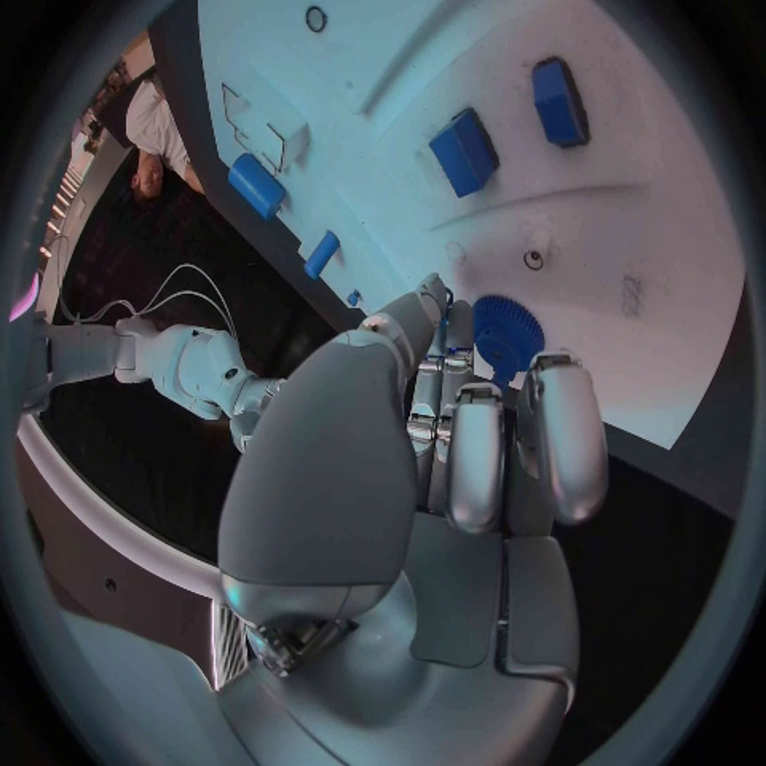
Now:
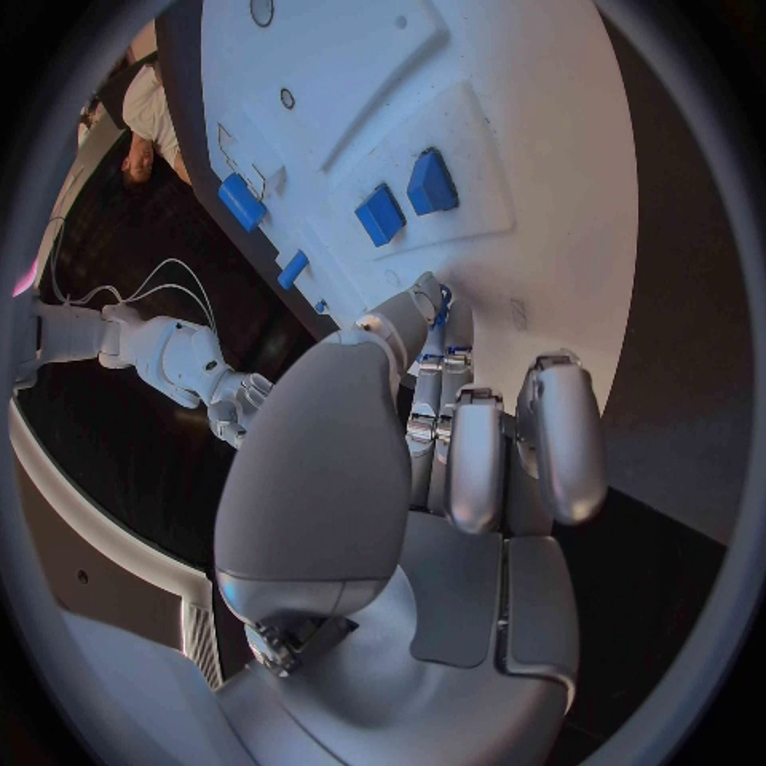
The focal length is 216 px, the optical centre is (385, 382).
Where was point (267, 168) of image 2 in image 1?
[286, 125]
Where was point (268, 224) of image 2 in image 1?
[288, 210]
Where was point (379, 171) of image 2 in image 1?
[461, 92]
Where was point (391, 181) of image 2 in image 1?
[483, 103]
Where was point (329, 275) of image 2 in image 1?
[367, 258]
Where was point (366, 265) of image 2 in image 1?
[419, 239]
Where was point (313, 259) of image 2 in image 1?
[346, 240]
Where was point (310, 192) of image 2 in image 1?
[344, 148]
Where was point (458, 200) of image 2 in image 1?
[582, 136]
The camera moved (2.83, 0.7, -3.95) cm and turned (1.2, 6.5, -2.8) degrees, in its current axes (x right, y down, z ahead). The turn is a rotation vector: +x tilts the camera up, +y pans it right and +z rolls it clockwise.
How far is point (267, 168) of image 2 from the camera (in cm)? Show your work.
Same point in image 1: (286, 125)
Lens distortion: too large to triangulate
Depth ≈ 12.3 cm
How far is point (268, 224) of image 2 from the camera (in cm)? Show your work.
Same point in image 1: (288, 210)
Lens distortion: too large to triangulate
Depth ≈ 23.0 cm
